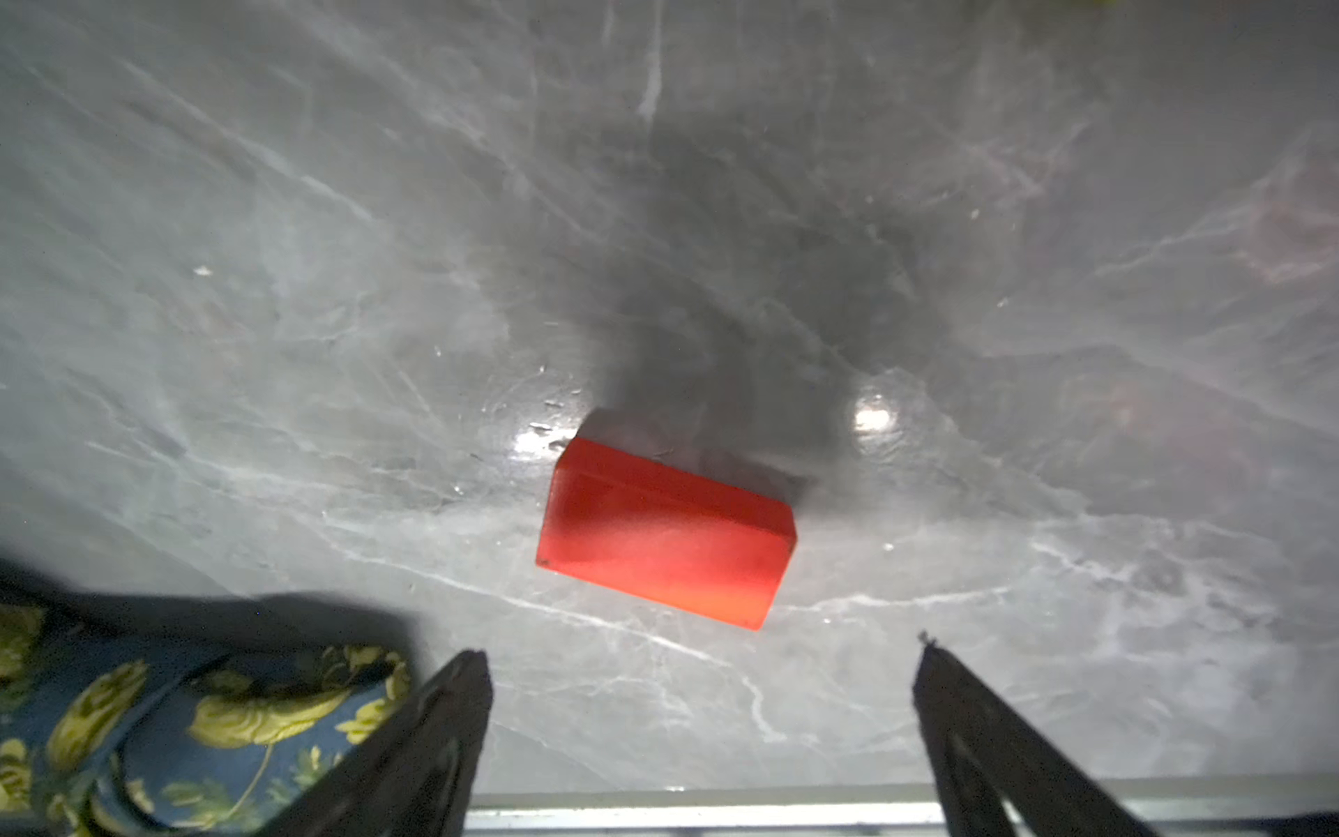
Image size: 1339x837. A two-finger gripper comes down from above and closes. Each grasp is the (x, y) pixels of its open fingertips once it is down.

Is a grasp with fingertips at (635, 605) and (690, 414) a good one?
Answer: Yes

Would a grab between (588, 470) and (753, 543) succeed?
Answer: No

